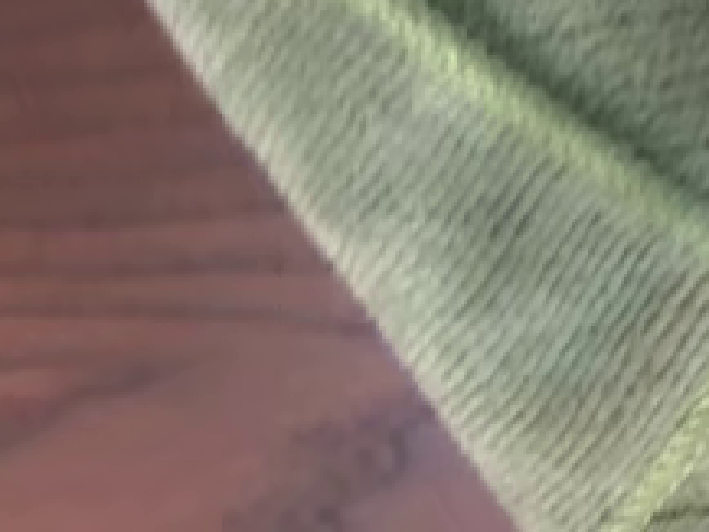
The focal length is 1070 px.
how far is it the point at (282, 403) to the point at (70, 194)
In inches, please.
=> ~1.7 inches.
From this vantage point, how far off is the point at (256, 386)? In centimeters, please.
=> ~16.3 centimeters.
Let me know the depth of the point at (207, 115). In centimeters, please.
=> ~14.5 centimeters.
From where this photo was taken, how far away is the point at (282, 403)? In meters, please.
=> ~0.162 meters.
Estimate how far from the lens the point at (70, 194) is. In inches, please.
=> ~6.3 inches.
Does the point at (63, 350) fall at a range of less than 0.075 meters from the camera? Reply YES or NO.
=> NO.
